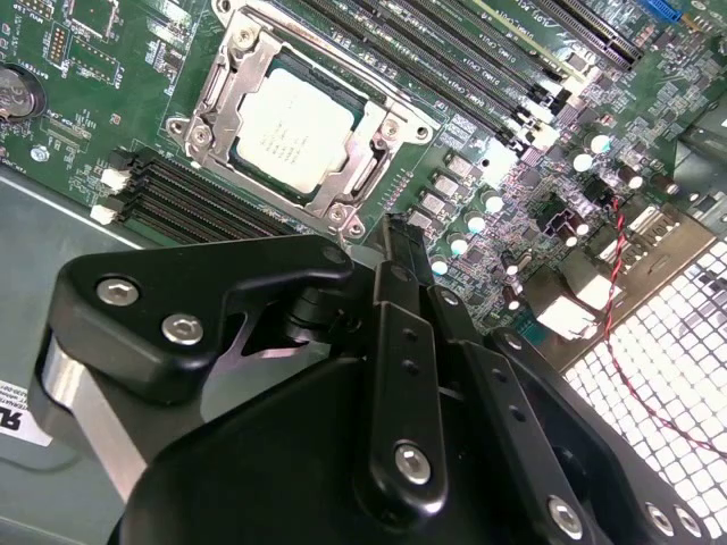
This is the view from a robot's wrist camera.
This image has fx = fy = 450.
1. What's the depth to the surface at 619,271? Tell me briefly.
Close to 209 millimetres.
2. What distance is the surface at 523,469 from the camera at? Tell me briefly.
Roughly 71 millimetres.
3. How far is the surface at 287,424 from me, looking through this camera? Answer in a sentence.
The surface at 287,424 sits about 70 millimetres away.
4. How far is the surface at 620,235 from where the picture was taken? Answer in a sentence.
I'd estimate 184 millimetres.
